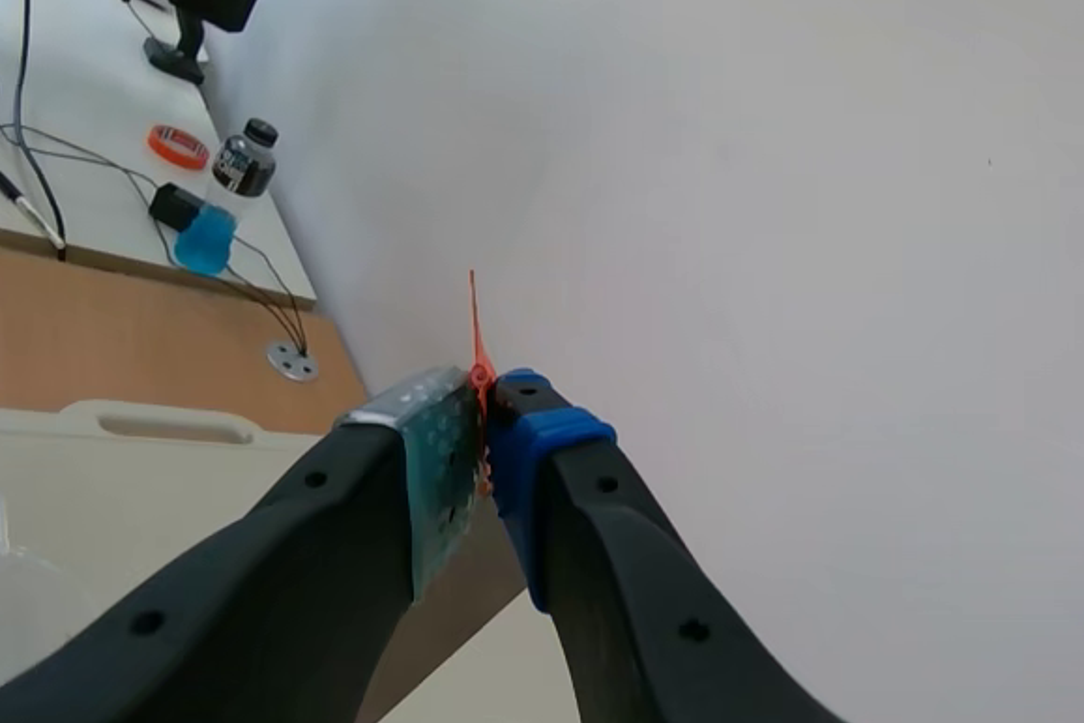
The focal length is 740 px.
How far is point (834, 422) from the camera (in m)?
0.598
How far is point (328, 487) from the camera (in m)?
0.087
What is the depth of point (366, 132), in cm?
110.0
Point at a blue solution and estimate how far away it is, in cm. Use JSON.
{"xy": [203, 244], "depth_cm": 98.3}
